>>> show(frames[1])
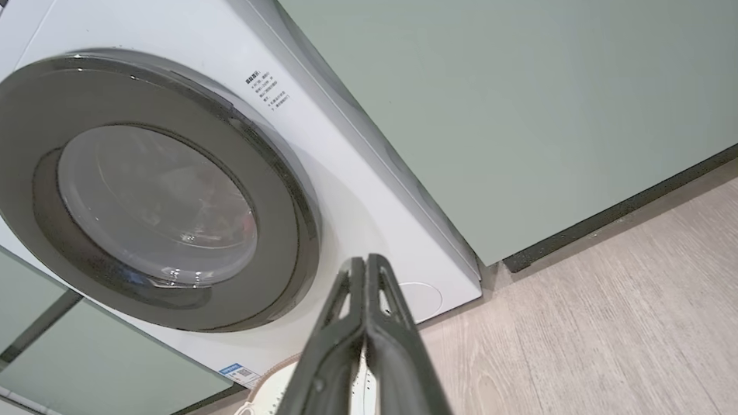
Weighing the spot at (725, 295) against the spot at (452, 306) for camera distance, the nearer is the spot at (725, 295).
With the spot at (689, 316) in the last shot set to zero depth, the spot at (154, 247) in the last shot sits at seventeen centimetres.
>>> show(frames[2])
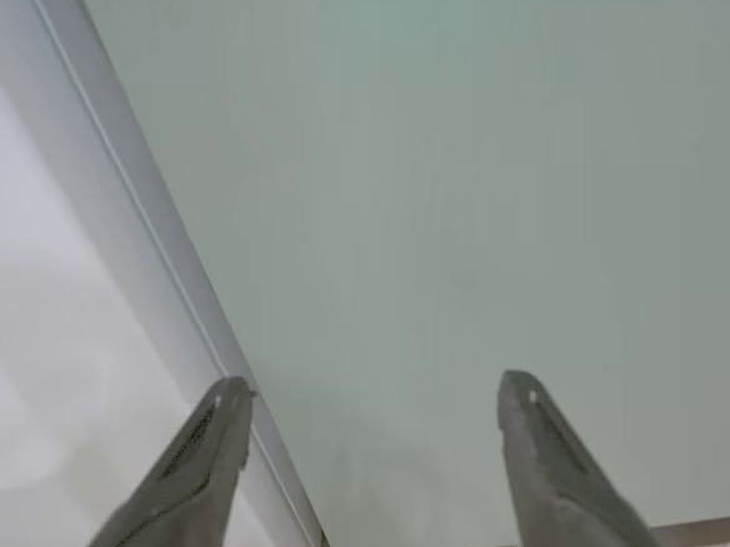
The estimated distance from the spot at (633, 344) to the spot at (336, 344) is fifteen centimetres.
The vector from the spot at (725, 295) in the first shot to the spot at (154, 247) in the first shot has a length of eighty-four centimetres.
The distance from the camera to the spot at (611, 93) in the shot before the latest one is forty-six centimetres.
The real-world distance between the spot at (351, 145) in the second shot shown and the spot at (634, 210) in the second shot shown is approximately twelve centimetres.
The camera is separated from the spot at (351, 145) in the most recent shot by twenty-four centimetres.
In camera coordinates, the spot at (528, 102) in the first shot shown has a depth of forty-six centimetres.
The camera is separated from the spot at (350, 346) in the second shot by thirty centimetres.
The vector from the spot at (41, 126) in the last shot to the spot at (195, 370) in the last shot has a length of fourteen centimetres.
